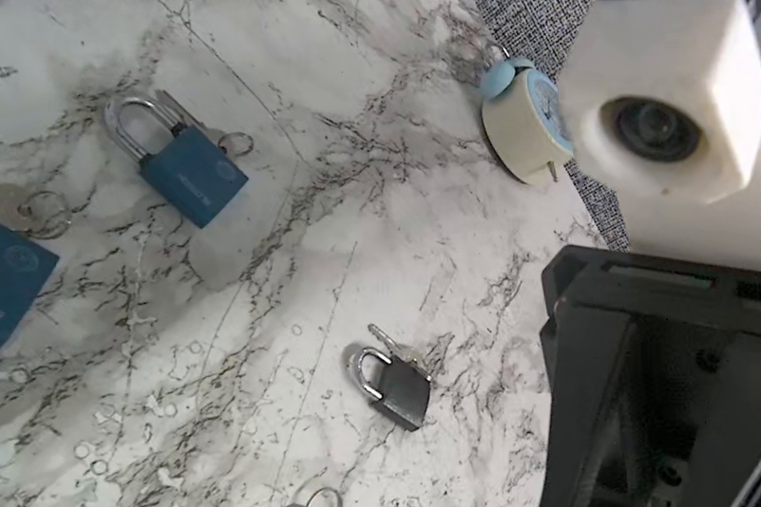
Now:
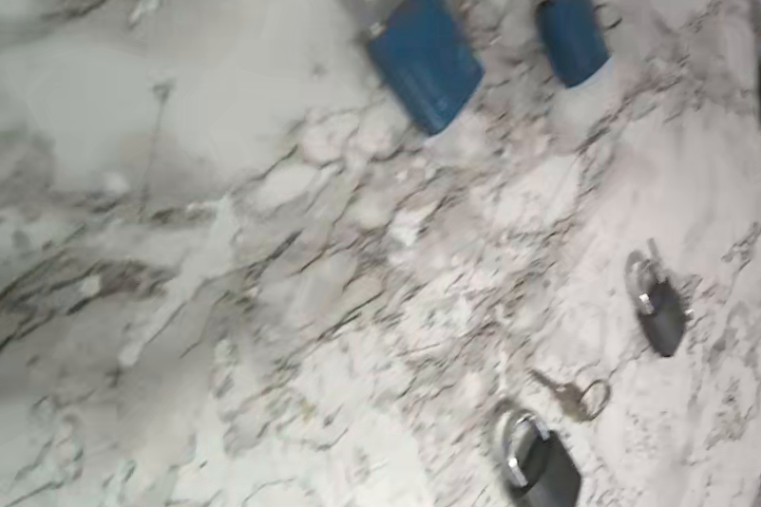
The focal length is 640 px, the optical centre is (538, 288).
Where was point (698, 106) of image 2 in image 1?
[403, 178]
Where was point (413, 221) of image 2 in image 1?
[7, 435]
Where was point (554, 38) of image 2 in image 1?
[167, 188]
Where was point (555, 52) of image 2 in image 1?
[174, 200]
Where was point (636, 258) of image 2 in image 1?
[352, 350]
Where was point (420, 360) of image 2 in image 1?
out of view
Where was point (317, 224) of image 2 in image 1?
out of view
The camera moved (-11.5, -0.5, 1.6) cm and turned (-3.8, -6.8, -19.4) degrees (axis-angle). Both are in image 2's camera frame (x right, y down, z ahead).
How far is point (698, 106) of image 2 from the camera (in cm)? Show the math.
Same point in image 1: (403, 178)
Lens distortion: small, but non-square pixels can throw off triangulation
Depth ≈ 42.6 cm
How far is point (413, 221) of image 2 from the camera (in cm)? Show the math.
Same point in image 1: (7, 435)
Lens distortion: small, but non-square pixels can throw off triangulation
Depth ≈ 22.3 cm
